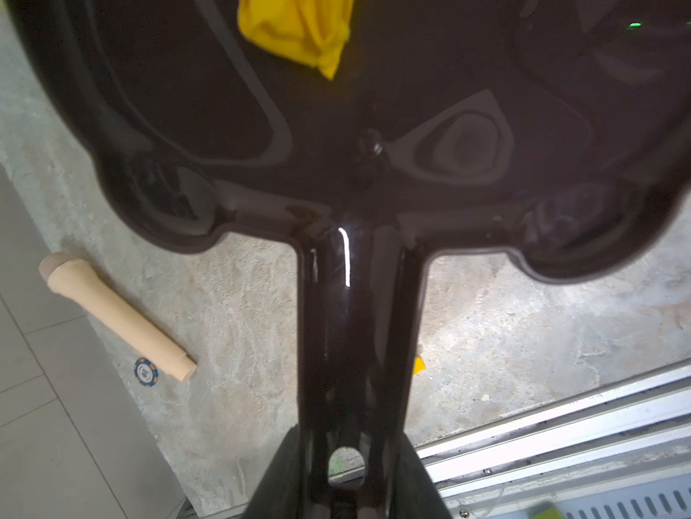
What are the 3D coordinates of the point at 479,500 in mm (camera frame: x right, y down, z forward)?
(145, 243, 300)

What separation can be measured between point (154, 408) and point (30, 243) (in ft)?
1.055

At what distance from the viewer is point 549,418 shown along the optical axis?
277mm

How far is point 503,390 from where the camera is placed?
284mm

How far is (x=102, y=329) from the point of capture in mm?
414

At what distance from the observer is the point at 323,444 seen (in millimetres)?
67

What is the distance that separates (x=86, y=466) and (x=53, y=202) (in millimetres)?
350

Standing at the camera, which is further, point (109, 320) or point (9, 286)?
point (9, 286)

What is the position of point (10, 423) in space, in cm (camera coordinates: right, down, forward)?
(-42.6, 19.4, 34.7)

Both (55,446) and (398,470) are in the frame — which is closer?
(398,470)

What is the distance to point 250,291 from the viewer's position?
0.342m

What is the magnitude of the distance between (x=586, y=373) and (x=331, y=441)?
0.305 metres

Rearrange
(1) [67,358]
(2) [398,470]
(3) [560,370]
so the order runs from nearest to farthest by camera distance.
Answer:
(2) [398,470] → (3) [560,370] → (1) [67,358]

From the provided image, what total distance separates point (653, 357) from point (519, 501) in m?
0.181

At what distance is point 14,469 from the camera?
0.331 metres

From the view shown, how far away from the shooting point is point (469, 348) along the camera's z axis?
0.944ft

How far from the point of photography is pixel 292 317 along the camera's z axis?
1.092ft
